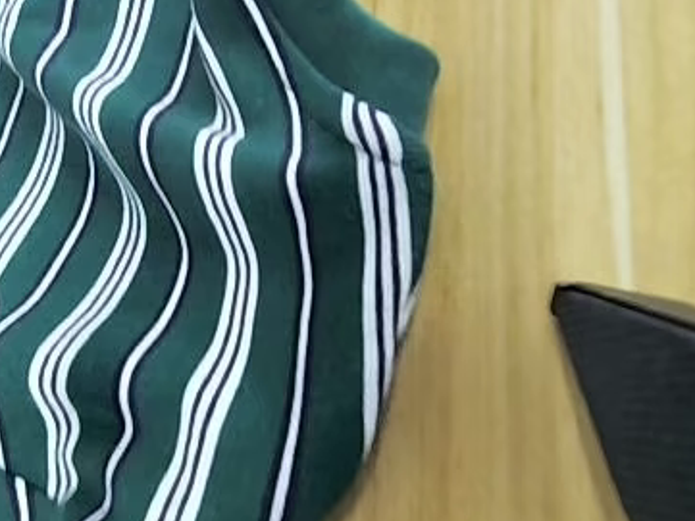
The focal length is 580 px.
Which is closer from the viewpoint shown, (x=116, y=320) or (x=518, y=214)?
(x=518, y=214)

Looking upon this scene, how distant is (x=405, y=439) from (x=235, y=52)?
8.8cm

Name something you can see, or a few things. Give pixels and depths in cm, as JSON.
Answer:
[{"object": "shirt", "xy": [137, 212], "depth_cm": 13.8}]

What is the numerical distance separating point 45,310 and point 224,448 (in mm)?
67

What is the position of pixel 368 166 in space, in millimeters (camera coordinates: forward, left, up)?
(110, -4, 18)

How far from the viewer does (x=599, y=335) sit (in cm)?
8.7

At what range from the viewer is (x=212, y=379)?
0.390 ft

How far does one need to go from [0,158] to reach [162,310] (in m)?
0.091

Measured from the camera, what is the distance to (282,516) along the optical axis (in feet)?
0.359

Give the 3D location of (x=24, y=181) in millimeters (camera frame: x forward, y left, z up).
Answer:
(163, 97, 24)

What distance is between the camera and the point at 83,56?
0.154m

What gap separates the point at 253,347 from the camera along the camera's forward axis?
0.116 metres

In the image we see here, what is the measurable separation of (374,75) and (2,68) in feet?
0.457

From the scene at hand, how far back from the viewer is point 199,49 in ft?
0.449

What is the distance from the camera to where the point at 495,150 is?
0.111 metres

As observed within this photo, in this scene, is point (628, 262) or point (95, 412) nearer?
point (628, 262)

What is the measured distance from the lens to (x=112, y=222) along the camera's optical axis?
143 mm

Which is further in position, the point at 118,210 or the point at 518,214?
the point at 118,210
